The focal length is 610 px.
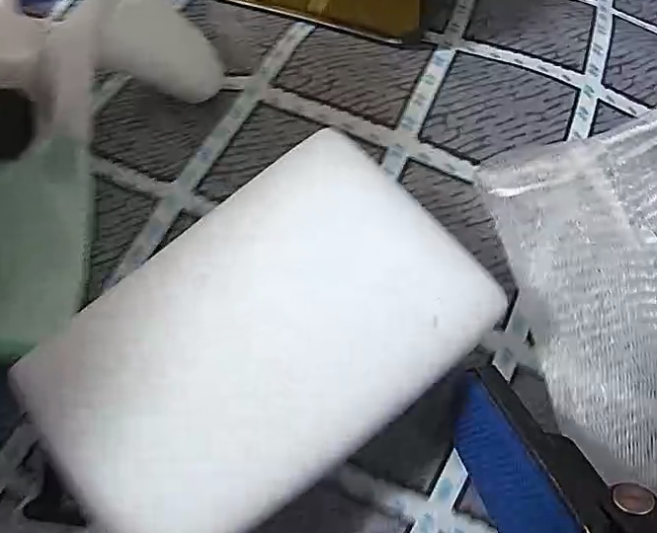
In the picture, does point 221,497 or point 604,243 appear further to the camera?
point 604,243

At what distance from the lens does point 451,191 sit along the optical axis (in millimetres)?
146

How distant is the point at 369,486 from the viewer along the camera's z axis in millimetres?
120

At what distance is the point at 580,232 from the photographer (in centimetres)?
13.8

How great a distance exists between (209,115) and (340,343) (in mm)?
84

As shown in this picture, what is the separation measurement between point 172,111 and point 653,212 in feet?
0.430

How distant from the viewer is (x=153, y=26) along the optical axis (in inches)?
5.53

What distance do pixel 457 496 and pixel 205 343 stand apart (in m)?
0.061

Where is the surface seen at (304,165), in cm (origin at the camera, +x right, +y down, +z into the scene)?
(-0.4, -1.9, 11.3)

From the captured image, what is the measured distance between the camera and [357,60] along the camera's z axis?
0.537 ft

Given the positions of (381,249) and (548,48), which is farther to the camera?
(548,48)

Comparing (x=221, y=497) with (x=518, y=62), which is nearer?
(x=221, y=497)

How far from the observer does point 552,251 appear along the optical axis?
5.39 inches

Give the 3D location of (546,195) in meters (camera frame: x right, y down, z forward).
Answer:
(0.054, -0.016, 0.142)

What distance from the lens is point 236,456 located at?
0.317 ft

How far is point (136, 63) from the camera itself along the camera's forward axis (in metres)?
0.143

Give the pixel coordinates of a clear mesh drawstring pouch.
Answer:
(609,242)

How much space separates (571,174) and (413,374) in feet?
0.247

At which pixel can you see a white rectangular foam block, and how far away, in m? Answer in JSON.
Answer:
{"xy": [253, 360], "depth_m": 0.102}
